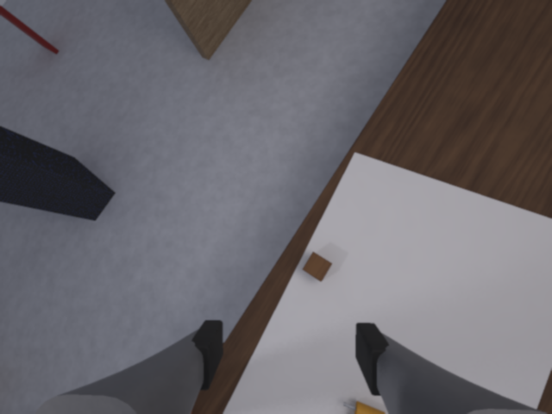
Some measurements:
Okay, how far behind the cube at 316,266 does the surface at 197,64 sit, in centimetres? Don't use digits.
one hundred fifteen centimetres
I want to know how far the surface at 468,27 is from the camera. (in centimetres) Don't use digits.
forty-four centimetres
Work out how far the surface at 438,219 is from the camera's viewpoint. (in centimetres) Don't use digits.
thirty-seven centimetres
